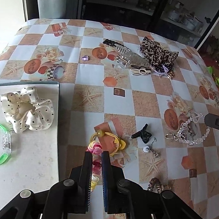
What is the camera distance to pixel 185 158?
26.5 cm

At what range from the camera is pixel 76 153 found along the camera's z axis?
8.75 inches

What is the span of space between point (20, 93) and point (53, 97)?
0.066 meters

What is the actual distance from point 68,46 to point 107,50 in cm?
11.1

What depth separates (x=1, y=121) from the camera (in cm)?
20.4

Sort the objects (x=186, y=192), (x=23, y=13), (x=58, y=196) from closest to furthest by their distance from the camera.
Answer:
(x=58, y=196) < (x=186, y=192) < (x=23, y=13)

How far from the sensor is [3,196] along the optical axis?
0.146 meters

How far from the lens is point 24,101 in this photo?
0.205 m

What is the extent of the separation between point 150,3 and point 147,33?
1.526 feet

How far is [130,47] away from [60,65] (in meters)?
0.226

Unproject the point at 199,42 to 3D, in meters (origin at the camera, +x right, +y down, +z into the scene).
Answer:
(0.743, -0.558, 0.885)

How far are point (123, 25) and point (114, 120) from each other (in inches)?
33.03

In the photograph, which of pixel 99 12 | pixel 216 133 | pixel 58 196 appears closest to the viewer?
pixel 58 196

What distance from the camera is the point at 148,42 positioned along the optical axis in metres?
0.370

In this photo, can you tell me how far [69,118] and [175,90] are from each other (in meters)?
0.288

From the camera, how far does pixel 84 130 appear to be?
24.5cm

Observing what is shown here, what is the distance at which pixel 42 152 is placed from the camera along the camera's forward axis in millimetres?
204

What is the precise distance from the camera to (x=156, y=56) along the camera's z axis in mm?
358

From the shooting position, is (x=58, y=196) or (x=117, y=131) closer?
(x=58, y=196)

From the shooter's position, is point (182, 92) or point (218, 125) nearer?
point (218, 125)

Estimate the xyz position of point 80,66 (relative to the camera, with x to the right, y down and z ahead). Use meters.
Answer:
(-0.067, -0.102, 0.320)

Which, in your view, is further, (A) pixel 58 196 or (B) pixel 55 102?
(B) pixel 55 102

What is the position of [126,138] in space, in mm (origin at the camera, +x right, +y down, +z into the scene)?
(32, 53, 257)
